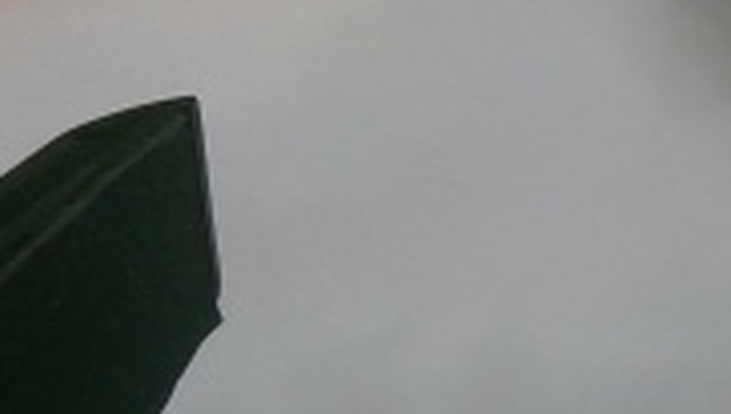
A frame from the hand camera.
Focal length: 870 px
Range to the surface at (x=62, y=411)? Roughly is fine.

7 centimeters

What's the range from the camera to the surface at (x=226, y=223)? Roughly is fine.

26 centimeters

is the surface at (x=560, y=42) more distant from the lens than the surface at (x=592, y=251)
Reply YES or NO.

YES

